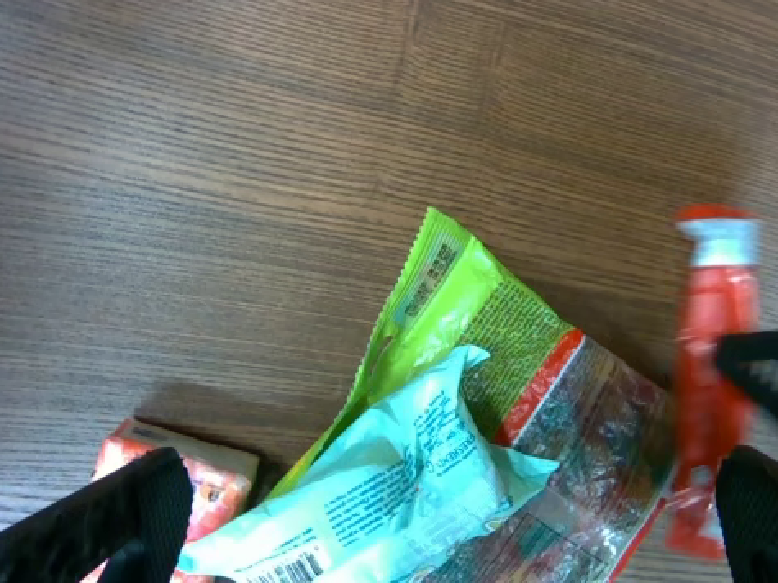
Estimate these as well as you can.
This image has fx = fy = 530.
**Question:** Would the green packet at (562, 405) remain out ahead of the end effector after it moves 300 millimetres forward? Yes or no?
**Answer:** No

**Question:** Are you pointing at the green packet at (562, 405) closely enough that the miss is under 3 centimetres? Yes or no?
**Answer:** No

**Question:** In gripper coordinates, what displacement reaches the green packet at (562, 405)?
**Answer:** 45 millimetres to the right; 68 millimetres down; 107 millimetres forward

